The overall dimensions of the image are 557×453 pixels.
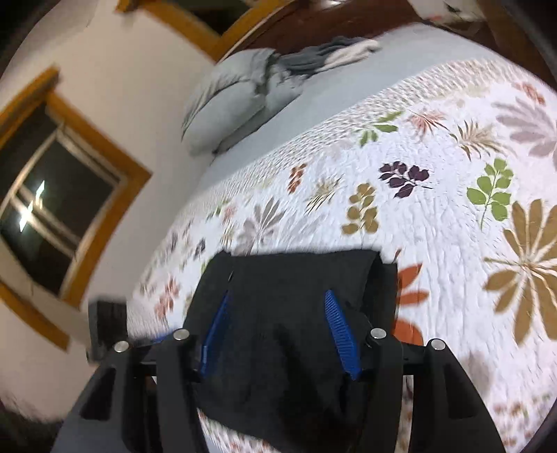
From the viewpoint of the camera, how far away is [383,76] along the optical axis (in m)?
0.459

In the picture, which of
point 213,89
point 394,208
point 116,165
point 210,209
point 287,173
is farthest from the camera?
point 116,165

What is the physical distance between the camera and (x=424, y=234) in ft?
0.586

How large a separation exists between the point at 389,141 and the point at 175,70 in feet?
7.731

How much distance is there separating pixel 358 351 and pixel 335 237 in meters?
0.220

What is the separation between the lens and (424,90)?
28.8 cm

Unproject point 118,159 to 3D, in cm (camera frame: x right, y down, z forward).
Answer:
(-137.1, -66.6, 136.9)

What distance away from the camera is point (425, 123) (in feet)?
0.829

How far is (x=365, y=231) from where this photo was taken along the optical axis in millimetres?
244

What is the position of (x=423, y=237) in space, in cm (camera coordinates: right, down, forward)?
(14.7, 0.0, 17.8)

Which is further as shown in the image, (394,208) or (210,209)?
(210,209)

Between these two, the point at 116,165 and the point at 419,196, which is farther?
the point at 116,165

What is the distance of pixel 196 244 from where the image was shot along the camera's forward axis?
0.711 m

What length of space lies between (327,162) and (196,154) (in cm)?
118.9

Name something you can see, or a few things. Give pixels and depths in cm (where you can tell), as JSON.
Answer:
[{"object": "grey pillow", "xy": [236, 105], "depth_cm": 94.8}, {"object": "wood-framed window", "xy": [59, 209]}]

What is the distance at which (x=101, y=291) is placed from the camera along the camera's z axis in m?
1.152

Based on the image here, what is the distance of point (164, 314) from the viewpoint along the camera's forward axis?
552mm

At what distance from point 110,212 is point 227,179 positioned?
3.890 ft
